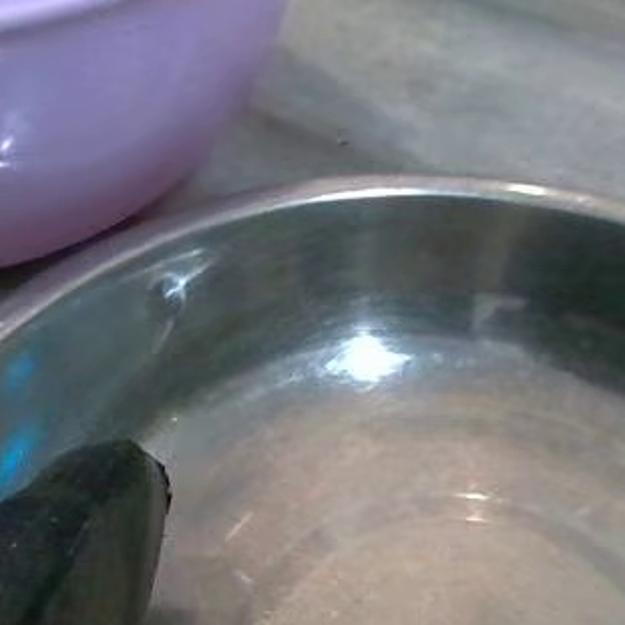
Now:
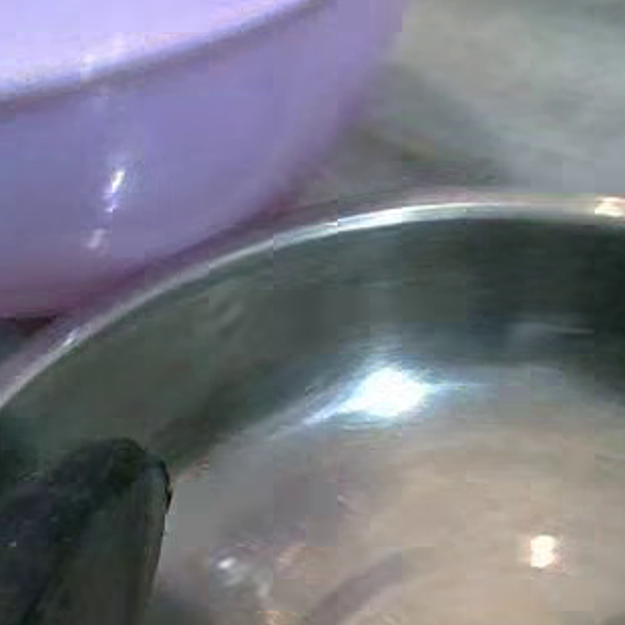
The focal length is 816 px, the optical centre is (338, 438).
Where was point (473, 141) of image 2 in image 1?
[336, 112]
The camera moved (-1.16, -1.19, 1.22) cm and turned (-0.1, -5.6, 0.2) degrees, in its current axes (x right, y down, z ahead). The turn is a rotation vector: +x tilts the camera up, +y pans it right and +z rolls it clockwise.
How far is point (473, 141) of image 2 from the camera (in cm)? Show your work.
Match in image 1: (336, 112)
Lens distortion: small
With the camera's turn undone = (336, 112) rotated by (0.1, 5.6, -0.2) degrees = (415, 109)
Shift in x = 415 - 473 = -58 px
Pixels from centre = 415 - 338 = 77 px
Depth = (focal length * move right - pixels from centre * move ahead) / shift = (816 * (-1.16) - 77 * 1.22) / (-58) = (-946.56 - 93.94) / (-58) = -1040.5 / (-58) = 17.9 cm
